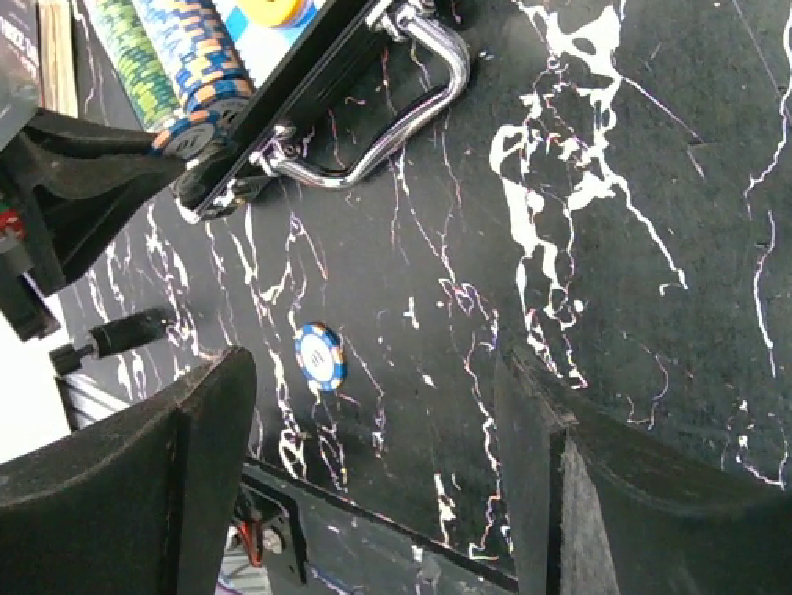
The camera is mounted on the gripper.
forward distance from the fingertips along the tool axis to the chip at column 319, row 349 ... 5 inches
